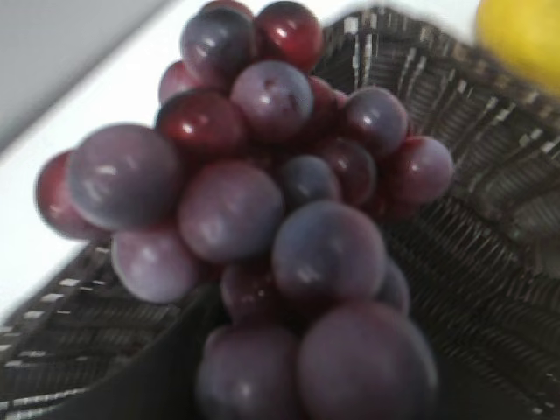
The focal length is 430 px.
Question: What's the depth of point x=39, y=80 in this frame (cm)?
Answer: 34.0 cm.

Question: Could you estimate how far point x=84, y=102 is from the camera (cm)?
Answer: 33.6 cm.

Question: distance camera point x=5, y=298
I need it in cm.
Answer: 31.2 cm.

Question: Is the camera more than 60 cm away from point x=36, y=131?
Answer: Nope.

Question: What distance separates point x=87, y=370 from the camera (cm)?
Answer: 10.8 cm.

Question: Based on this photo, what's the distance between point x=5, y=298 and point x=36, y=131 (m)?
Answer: 0.125 m.

